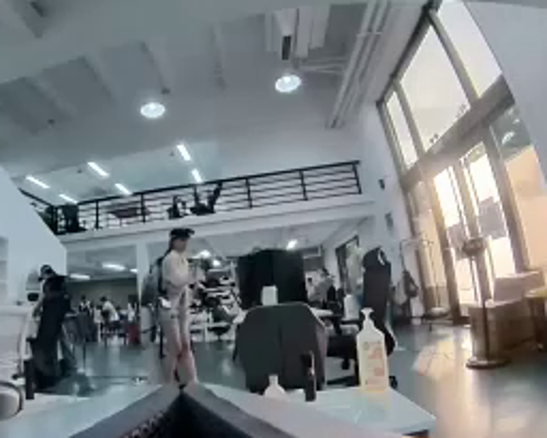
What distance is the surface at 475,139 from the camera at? 3915 millimeters
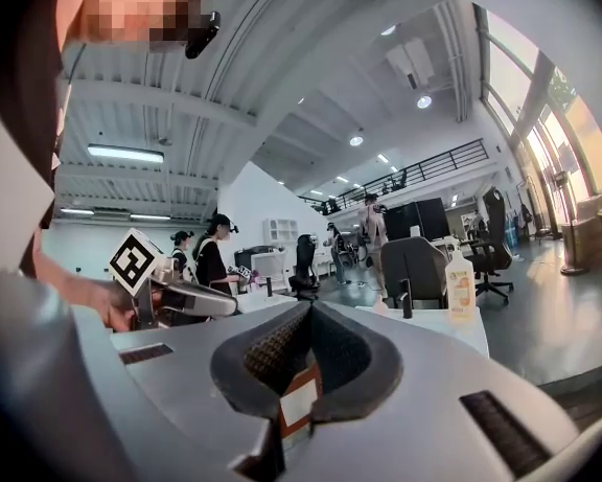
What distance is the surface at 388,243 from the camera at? 984 millimeters
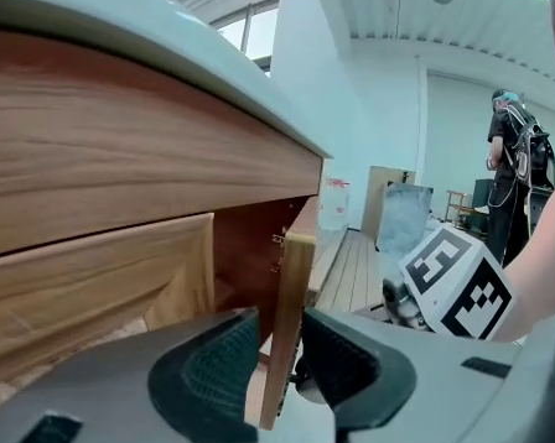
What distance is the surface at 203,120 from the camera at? 96 millimeters
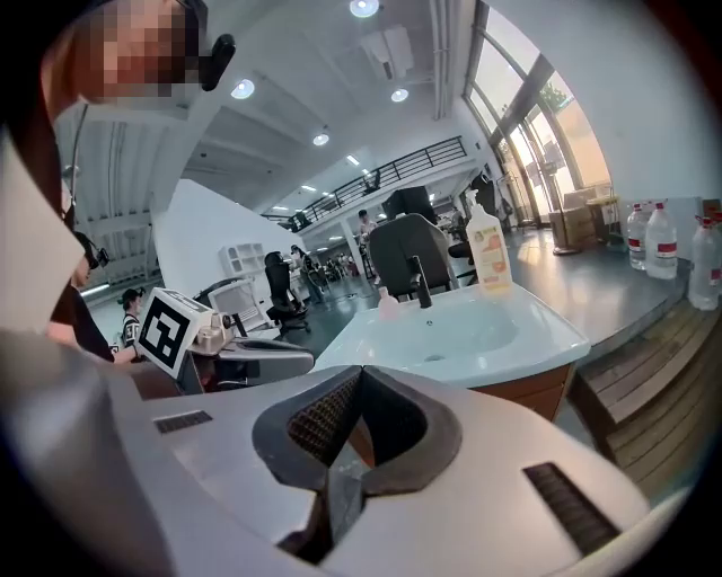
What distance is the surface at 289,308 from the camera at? 2058 millimeters
